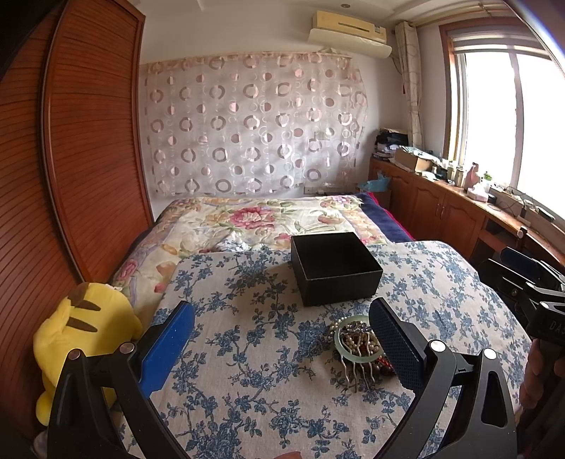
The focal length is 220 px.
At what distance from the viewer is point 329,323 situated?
0.983 feet

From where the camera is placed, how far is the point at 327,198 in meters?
1.527

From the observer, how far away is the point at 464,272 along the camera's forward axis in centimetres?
37.6

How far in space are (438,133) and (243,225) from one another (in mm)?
2003

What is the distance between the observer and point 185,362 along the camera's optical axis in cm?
23.4

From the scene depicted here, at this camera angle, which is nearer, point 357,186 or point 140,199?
point 140,199

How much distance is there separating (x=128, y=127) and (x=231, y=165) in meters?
1.247

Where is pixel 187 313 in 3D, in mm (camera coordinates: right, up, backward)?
(-50, -39, -102)

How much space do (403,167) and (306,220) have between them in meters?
1.184

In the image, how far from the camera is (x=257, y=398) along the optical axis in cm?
20.1

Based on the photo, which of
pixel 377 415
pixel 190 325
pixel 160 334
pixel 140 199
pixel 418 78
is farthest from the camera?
pixel 418 78

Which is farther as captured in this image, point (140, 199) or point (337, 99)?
point (337, 99)

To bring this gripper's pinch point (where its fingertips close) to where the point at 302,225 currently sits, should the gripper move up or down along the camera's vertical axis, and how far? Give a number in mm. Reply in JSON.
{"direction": "up", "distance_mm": 116}

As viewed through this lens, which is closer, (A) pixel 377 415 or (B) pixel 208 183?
(A) pixel 377 415

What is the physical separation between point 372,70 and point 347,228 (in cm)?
195.0

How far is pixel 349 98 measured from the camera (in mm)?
1818

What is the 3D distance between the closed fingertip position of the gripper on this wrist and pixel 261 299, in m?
0.226

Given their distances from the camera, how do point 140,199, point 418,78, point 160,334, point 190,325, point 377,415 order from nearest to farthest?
point 160,334 → point 190,325 → point 377,415 → point 140,199 → point 418,78

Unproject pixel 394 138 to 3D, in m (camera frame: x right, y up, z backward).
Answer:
(1.170, 1.054, -1.863)

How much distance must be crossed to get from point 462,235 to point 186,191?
8.162 ft

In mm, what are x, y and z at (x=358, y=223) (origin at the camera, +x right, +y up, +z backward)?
(450, 98, -1228)

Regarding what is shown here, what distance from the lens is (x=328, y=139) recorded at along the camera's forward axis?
2.024m

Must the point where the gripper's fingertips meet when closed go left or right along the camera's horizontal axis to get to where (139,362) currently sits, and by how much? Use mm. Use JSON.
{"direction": "left", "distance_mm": 53}

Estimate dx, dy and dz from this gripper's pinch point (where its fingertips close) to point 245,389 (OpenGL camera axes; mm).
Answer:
(-42, -141, -79)

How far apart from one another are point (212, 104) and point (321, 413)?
2247mm

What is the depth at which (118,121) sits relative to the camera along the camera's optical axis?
751 mm

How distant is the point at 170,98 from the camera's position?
158.1 centimetres
